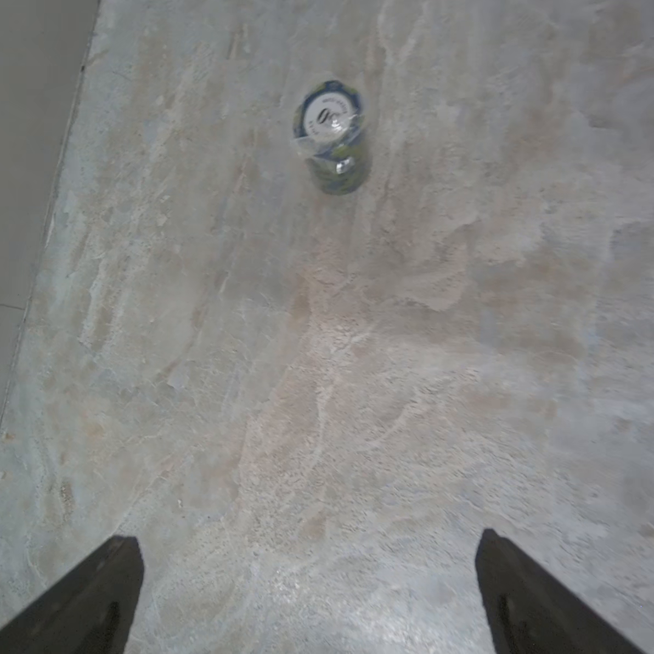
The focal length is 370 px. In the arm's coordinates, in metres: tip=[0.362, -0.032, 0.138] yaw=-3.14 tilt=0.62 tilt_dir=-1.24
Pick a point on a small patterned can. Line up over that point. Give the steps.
Small patterned can: pixel (330, 117)
Where the gripper would land: (362, 452)
Gap right in the image ≈ -0.010 m
Gap up in the image ≈ 0.169 m
Image right, in the arm's axes = (cos(yaw), sin(yaw)) = (cos(-3.14), sin(-3.14)) = (-1.000, -0.002)
Image up, in the arm's axes = (-sin(yaw), cos(yaw)) = (0.002, -1.000)
Move = gap right × image right + gap up × image up = -0.010 × (-1.000, -0.002) + 0.169 × (0.002, -1.000) = (0.010, -0.169) m
Target = tip + move = (0.362, -0.032) + (0.010, -0.169) = (0.372, -0.201) m
Distance to move = √(0.010² + (-0.169)²) = 0.169 m
Lined up before moving (within 0.02 m)? 0.169 ≥ 0.02, so no
